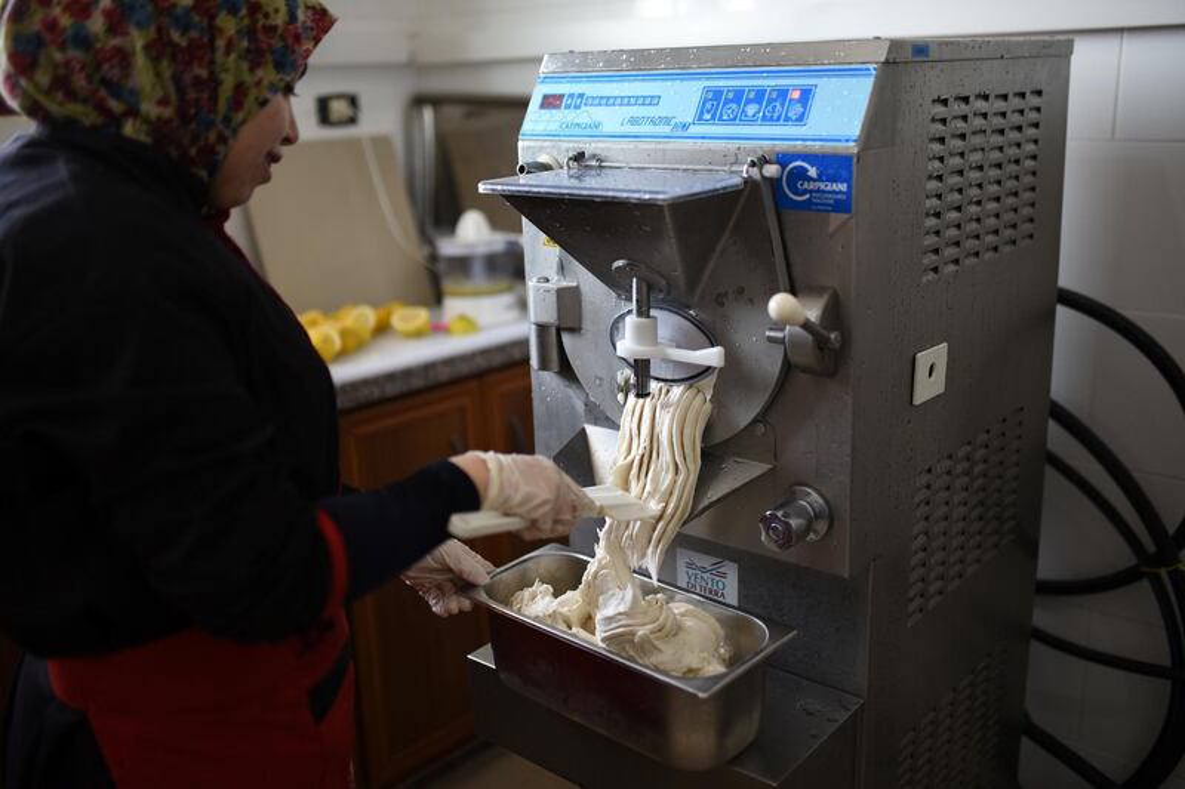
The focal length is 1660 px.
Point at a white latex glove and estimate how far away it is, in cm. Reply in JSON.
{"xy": [535, 495], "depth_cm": 178.7}
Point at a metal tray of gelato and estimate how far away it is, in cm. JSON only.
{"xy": [625, 681], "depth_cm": 182.4}
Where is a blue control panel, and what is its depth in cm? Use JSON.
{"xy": [704, 104], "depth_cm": 189.7}
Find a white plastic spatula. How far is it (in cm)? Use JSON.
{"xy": [511, 523], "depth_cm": 177.1}
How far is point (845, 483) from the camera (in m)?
1.853
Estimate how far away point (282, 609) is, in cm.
161.3
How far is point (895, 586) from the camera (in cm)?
197.1
